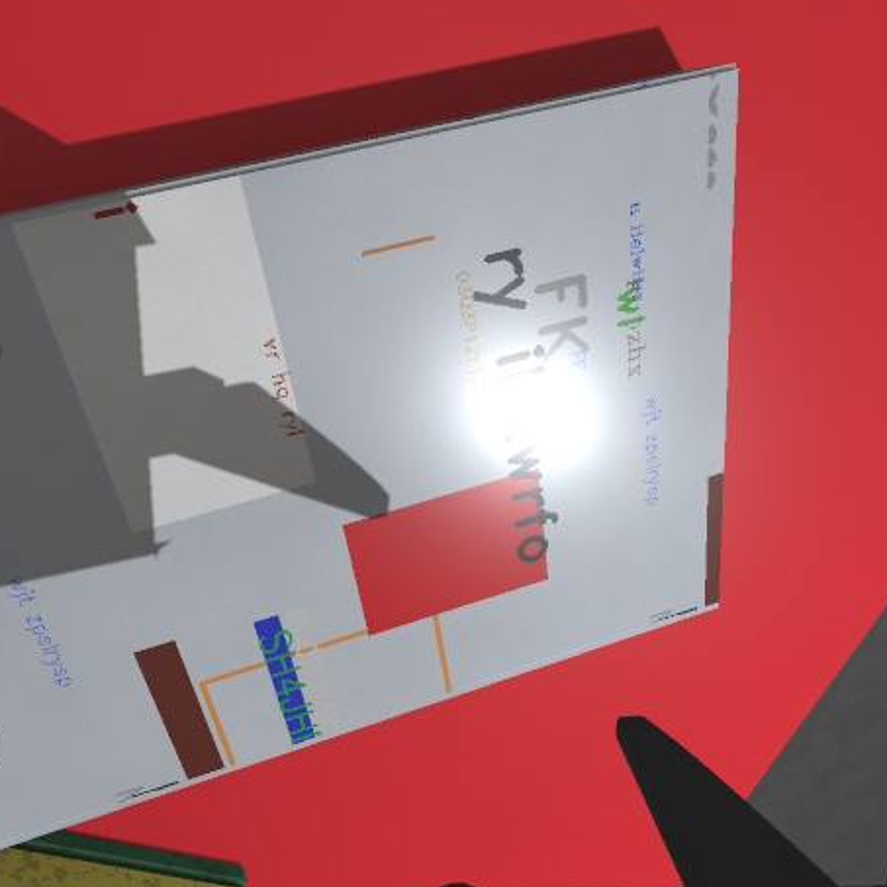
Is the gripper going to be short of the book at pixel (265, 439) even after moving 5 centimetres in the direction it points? No
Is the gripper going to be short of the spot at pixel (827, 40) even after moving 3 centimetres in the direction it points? Yes
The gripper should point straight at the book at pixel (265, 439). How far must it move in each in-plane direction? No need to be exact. About 1 centimetre left and 4 centimetres up.
